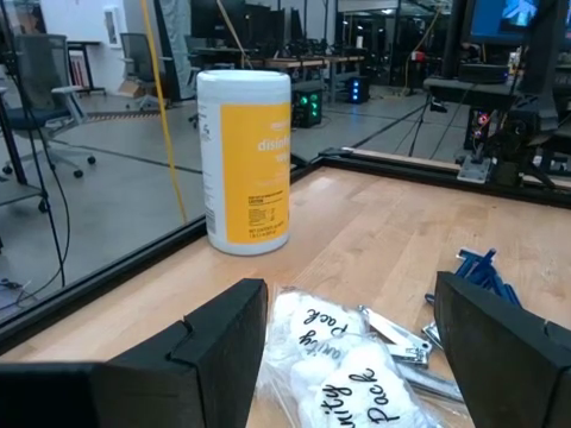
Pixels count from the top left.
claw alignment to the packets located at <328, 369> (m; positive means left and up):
(+0.001, -0.123)
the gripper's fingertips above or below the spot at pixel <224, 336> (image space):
above
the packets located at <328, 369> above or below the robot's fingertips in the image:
below
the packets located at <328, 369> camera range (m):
0.250
